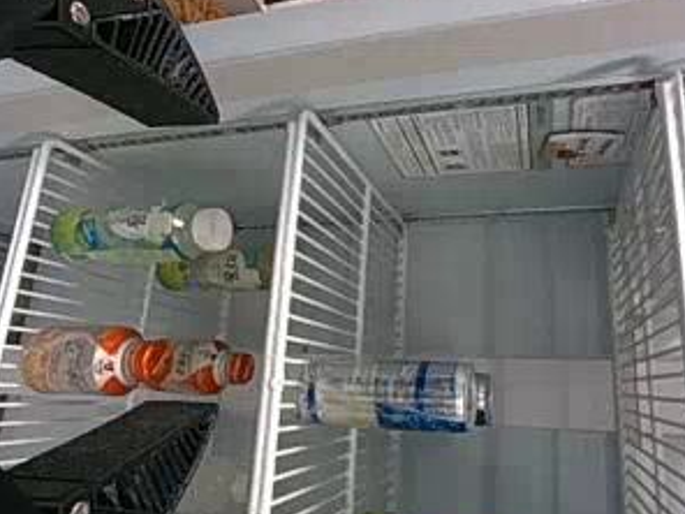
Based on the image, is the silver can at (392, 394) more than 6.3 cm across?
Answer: No
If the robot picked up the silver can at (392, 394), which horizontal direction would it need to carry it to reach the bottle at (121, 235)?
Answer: left
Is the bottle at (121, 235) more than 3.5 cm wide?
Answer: Yes
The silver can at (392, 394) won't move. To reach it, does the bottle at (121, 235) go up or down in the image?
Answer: down
